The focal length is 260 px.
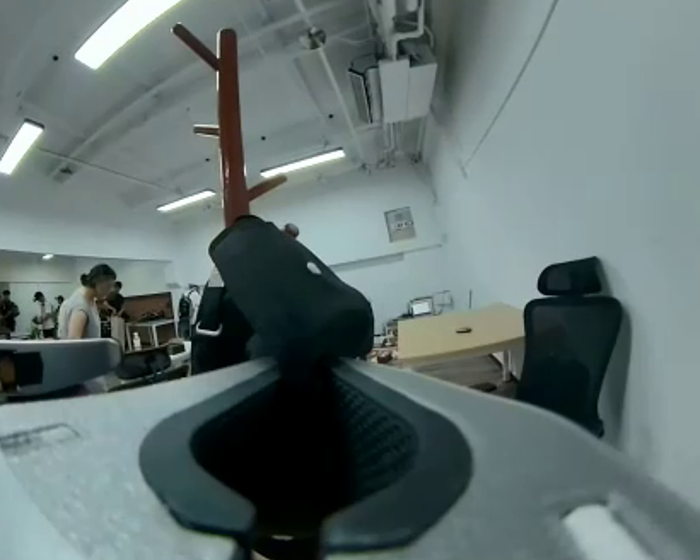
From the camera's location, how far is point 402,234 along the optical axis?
4499 millimetres

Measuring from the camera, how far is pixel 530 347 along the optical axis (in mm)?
1235

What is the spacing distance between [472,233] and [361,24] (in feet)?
8.35

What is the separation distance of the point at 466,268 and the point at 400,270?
1.28 meters

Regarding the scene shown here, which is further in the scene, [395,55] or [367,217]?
[367,217]

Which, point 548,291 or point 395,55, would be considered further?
point 395,55

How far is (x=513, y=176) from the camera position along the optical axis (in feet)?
5.75

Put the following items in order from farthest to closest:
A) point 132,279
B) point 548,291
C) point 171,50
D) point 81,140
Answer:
1. point 132,279
2. point 81,140
3. point 171,50
4. point 548,291

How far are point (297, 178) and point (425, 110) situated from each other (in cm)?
268.6

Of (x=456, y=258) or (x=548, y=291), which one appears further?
(x=456, y=258)

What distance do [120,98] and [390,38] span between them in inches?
117.21

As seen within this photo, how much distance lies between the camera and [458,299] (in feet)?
13.46

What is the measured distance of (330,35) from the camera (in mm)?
1651

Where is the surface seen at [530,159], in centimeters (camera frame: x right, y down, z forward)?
(124.9, -74.4, 146.1)

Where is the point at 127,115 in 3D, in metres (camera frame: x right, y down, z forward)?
(-2.610, -1.829, 1.931)

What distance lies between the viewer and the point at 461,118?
7.432 feet

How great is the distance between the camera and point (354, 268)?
15.148ft

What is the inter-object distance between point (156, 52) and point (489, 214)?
12.000 feet

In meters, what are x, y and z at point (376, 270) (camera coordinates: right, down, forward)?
(0.467, -0.159, 4.578)

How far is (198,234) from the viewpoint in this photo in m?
4.59

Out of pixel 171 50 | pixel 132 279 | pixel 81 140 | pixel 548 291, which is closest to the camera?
pixel 548 291

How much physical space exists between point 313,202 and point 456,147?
9.078ft

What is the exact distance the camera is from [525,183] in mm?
1624
